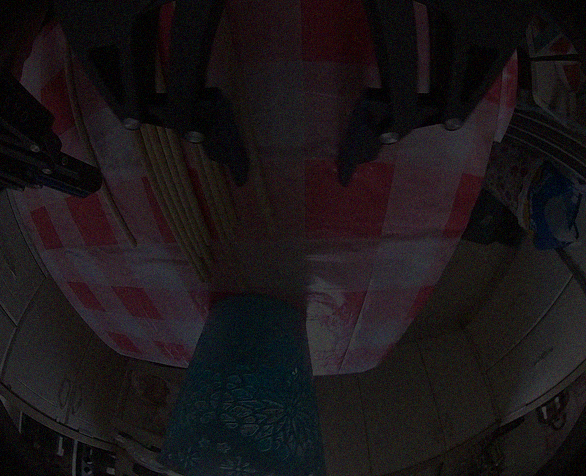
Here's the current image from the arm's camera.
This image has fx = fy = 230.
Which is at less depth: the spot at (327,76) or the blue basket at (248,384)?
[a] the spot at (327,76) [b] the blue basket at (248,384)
[a]
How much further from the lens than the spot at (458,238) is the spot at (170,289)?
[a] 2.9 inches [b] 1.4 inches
[b]
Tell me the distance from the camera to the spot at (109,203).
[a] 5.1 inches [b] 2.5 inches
[a]
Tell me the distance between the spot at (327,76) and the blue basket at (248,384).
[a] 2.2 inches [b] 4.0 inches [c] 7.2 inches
[c]
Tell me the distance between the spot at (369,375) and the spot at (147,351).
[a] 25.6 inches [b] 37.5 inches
[b]
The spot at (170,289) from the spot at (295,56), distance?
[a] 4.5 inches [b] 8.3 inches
[b]
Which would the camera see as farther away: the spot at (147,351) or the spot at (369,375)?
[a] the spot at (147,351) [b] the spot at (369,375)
[b]
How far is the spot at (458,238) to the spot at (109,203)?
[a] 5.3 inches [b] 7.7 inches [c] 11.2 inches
[c]
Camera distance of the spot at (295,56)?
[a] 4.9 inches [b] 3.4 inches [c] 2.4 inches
[b]
